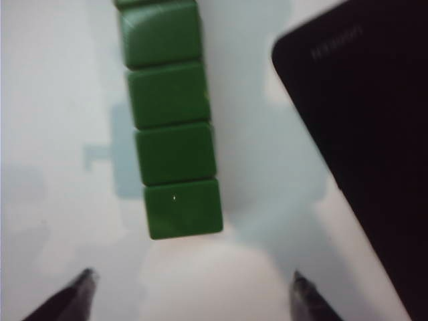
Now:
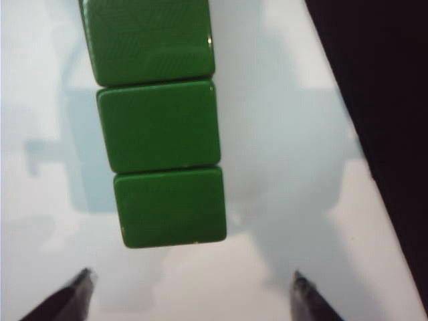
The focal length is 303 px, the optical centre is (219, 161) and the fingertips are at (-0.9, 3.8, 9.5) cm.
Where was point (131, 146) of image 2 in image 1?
[155, 166]
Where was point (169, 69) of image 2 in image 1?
[181, 115]
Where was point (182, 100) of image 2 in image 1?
[189, 135]
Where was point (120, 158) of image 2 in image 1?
[148, 175]
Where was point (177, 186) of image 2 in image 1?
[185, 193]
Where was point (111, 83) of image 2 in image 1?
[143, 125]
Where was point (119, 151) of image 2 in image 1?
[147, 170]
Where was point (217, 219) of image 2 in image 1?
[215, 215]
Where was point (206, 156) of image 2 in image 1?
[205, 171]
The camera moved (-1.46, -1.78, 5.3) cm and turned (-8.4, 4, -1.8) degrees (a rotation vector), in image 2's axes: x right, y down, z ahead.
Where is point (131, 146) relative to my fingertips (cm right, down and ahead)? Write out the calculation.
In image 1: (155, 166)
Lens distortion: small
Without the rotation = (155, 166) rotated by (8.4, -4, 1.8) degrees = (132, 119)
Parallax in y = 119 - 146 = -27 px
Pixels from centre = 119 - 161 = -42 px
Depth = (focal length × move down - pixels from centre × move ahead) / parallax = (303 × (-1.78) - (-42) × 5.3) / (-27) = (-539.34 - (-222.6)) / (-27) = -316.74 / (-27) = 11.7 cm
Right of the camera = (x - centre x) × depth / focal length = (131 - 219) × 11.7 / 303 = -3.4 cm
Down from the camera = (y - centre y) × depth / focal length = (146 - 161) × 11.7 / 303 = -0.6 cm
From the fingertips = (right, down, depth) - fingertips = (-3.4, -0.6, 11.7) - (-0.9, 3.8, 9.5) = (-2.5, -4.4, 2.2) cm
Between the fingers? no
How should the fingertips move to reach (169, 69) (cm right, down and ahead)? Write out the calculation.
In image 1: (181, 115)
Lens distortion: small
Without the rotation = (181, 115) rotated by (8.4, -4, 1.8) degrees = (160, 66)
Parallax in x = 160 - 169 = -9 px, too small to triangulate
Estimated depth ≈ 10.8 cm
Right of the camera = (x - centre x) × depth / focal length = (169 - 219) × 10.8 / 303 = -1.8 cm
Down from the camera = (y - centre y) × depth / focal length = (69 - 161) × 10.8 / 303 = -3.3 cm
From the fingertips = (right, down, depth) - fingertips = (-1.8, -3.3, 10.8) - (-0.9, 3.8, 9.5) = (-0.9, -7.1, 1.3) cm
Between the fingers? no
